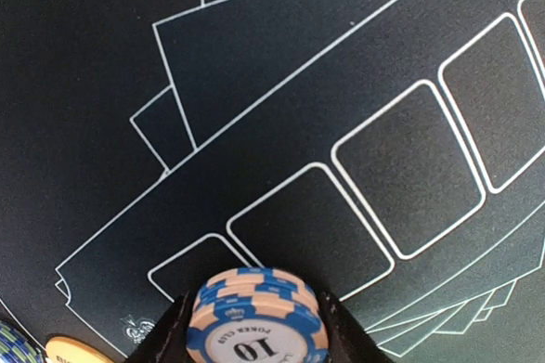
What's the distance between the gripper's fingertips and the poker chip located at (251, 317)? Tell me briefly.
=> From the end effector fingertips to the poker chip located at (251, 317) it is 0.025 metres.
